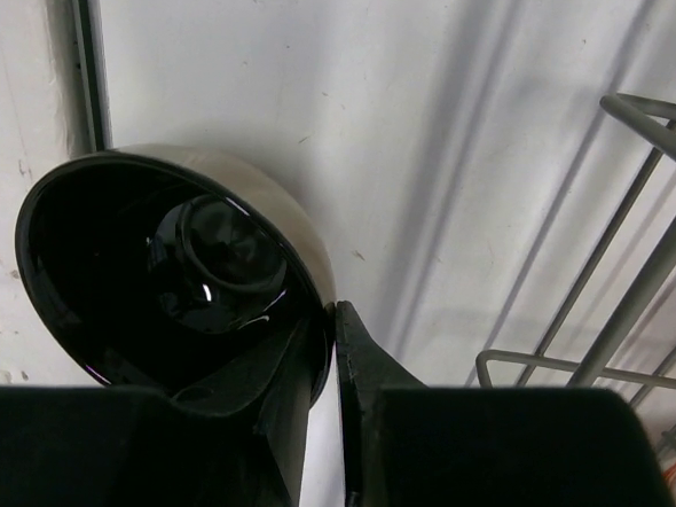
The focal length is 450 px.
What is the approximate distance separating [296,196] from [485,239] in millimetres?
84

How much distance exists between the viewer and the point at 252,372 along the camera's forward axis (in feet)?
0.28

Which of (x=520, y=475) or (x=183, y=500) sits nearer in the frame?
(x=520, y=475)

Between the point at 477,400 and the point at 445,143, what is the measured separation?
15.3cm

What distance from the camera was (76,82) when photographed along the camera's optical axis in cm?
16.6

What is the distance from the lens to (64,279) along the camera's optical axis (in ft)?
0.51

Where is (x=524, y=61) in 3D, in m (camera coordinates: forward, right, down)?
(0.155, 0.065, -0.067)

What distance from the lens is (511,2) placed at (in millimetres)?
145

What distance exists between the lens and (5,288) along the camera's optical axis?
0.22 m

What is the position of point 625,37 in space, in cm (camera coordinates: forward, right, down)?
(14.9, 9.6, -7.3)

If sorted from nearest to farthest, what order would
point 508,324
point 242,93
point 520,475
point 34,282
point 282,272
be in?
point 520,475 → point 34,282 → point 242,93 → point 282,272 → point 508,324

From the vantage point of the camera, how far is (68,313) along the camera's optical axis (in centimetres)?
15.9

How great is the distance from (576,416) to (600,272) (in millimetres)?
195

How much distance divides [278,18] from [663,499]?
0.528ft

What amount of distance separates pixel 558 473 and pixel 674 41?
176mm

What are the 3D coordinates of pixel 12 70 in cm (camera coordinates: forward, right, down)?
(16.1, -11.7, -6.6)

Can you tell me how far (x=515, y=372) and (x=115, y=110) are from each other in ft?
0.74

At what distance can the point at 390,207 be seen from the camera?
0.622ft

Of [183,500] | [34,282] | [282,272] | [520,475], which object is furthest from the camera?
[282,272]

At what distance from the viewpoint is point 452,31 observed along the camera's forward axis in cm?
15.1

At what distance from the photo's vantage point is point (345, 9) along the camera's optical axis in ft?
0.49

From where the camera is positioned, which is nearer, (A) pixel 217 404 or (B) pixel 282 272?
(A) pixel 217 404

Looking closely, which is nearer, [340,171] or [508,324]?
[340,171]
